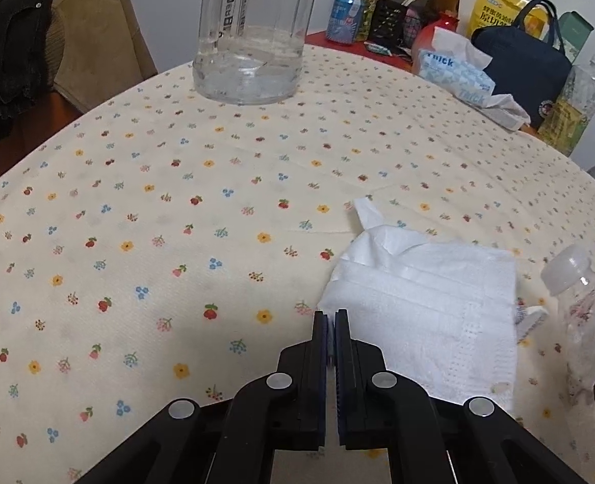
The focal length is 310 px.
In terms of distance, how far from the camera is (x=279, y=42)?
259 mm

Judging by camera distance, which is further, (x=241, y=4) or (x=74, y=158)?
(x=241, y=4)

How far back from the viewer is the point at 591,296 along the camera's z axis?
0.107 m

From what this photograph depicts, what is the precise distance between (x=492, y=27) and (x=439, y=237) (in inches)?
22.99

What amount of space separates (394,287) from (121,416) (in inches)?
5.48

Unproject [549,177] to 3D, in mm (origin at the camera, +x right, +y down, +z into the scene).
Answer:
(352, -92, 329)

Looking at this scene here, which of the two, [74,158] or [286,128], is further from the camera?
[286,128]

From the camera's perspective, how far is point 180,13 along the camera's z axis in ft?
3.011

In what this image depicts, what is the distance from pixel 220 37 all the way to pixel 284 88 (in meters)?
0.088

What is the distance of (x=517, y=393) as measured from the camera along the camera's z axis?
130 mm

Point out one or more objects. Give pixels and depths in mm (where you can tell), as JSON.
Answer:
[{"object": "white tissue", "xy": [424, 302], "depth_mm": 140}, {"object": "large clear water jug", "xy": [256, 11]}]

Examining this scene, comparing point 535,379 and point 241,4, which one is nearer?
point 535,379

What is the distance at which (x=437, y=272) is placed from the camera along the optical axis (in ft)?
0.504

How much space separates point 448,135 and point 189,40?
113.0 centimetres

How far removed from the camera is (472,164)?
287 mm

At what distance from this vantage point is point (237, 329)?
0.141m

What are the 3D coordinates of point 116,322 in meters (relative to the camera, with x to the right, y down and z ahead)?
(-0.088, 0.038, 0.130)

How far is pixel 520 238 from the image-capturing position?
8.74 inches
